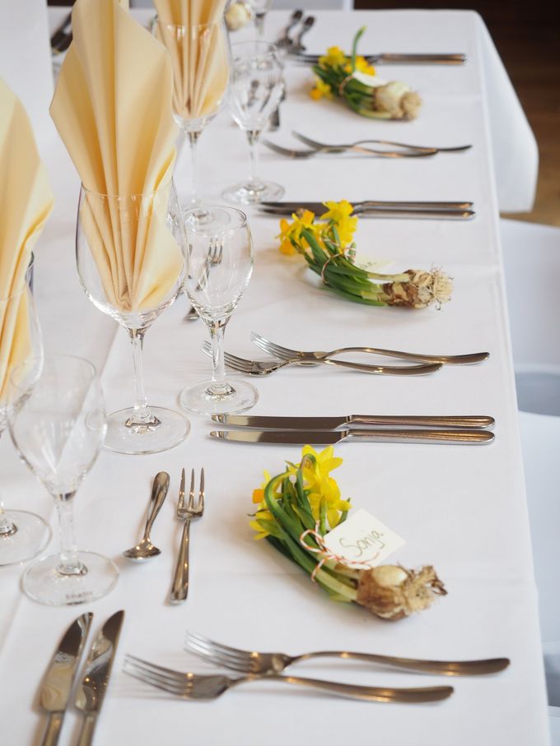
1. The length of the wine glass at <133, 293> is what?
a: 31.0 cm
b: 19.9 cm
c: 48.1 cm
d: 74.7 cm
b
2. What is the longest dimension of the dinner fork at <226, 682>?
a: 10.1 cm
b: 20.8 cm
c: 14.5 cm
b
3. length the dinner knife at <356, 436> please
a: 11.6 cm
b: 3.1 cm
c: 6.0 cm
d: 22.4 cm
d
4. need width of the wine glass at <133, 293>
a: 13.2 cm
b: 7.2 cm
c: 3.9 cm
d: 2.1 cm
b
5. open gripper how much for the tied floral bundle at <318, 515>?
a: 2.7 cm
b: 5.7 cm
b
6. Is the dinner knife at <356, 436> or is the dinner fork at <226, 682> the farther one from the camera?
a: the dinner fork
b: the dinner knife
b
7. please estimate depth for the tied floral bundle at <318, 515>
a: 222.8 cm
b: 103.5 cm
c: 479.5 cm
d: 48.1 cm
b
